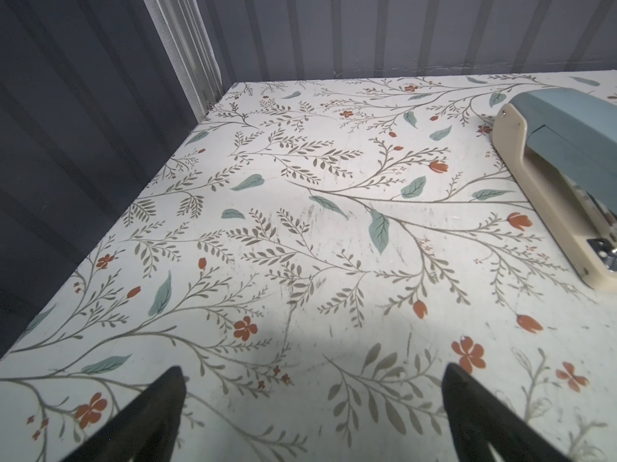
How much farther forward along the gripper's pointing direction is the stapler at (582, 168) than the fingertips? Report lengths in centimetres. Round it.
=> 9
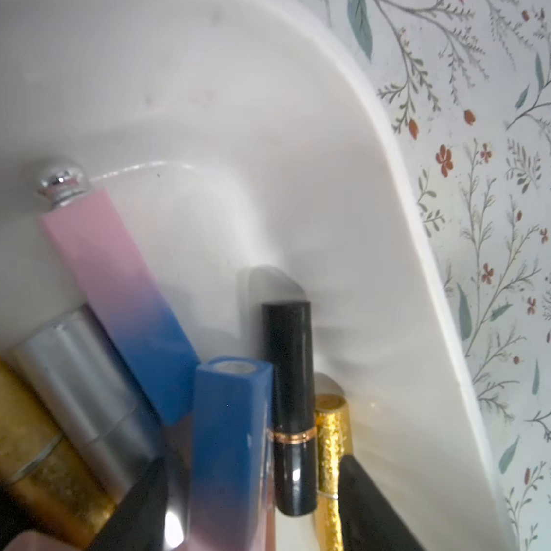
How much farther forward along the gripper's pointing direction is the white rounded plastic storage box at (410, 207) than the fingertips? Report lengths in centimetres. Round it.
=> 2
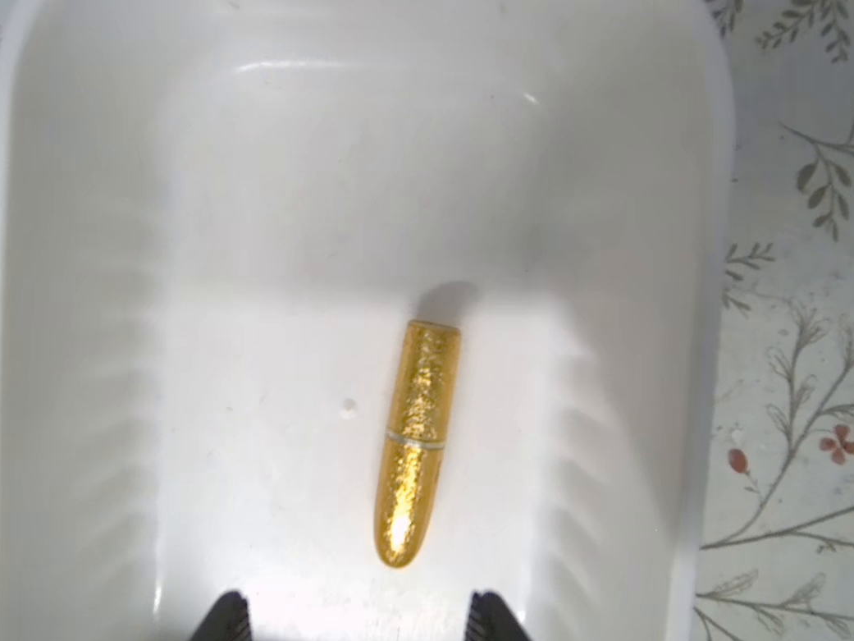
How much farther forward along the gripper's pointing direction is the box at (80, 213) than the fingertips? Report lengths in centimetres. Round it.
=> 8
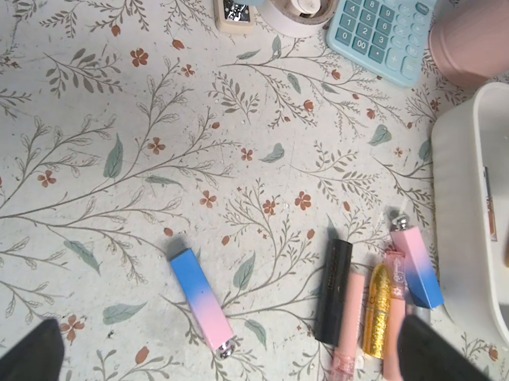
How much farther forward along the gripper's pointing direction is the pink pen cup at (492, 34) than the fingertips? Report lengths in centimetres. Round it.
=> 31
